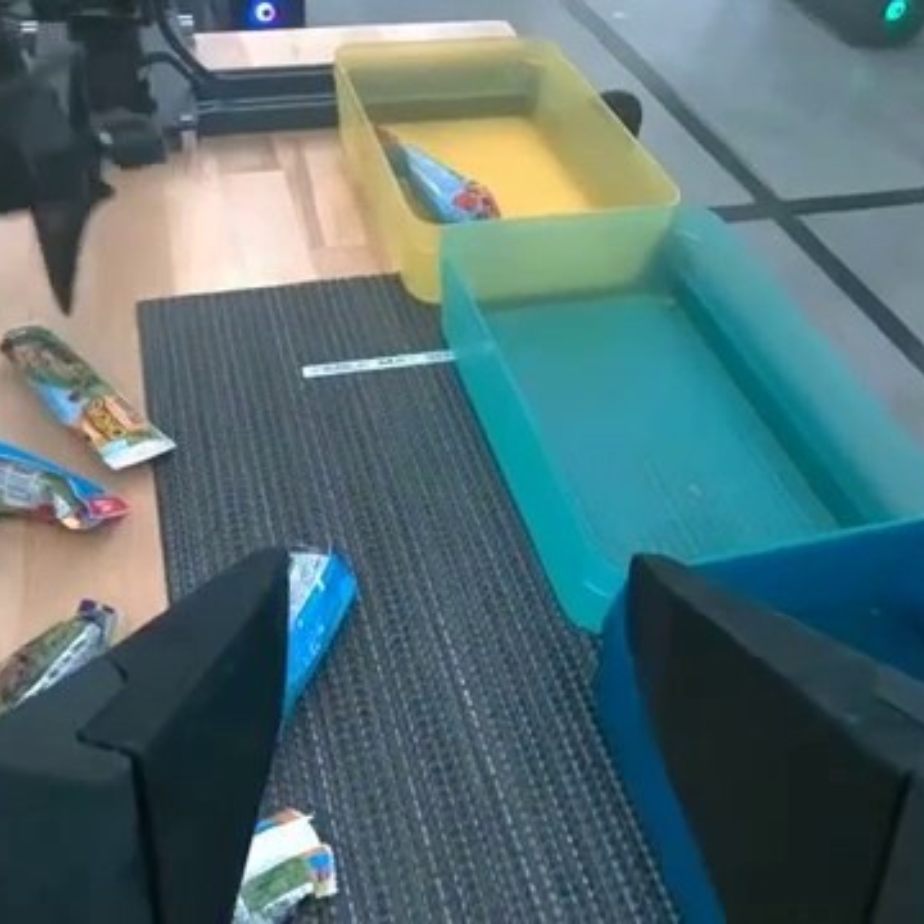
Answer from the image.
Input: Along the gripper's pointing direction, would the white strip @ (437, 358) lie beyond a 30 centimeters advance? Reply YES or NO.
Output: YES
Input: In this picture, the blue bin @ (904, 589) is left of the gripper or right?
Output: Right, no doubt.
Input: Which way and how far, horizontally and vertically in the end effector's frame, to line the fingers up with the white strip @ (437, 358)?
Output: Move 2.7 centimeters to the right and 6.8 centimeters down.
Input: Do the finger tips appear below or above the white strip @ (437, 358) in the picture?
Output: In the picture, the finger tips are below the white strip @ (437, 358).
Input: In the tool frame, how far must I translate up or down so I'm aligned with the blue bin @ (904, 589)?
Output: The up/down move of the end effector in its own frame that lines it up with the blue bin @ (904, 589) is 14.5 centimeters down.
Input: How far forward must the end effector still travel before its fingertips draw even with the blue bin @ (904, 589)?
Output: That'd be 26.0 centimeters.
